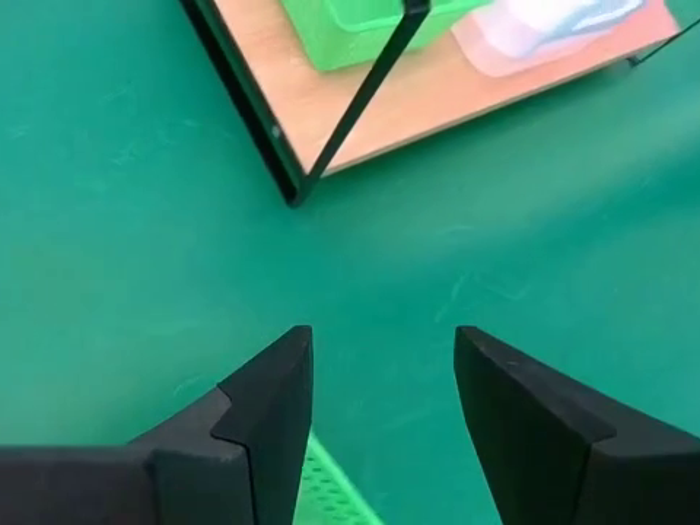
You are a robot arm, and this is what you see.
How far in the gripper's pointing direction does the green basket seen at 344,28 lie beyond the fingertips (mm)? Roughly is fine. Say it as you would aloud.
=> One hundred seventy-six millimetres.
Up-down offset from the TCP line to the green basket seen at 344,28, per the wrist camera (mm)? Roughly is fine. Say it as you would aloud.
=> Eighty-nine millimetres up.
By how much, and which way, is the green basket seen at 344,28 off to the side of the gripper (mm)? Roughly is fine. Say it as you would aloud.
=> Nine millimetres to the left.
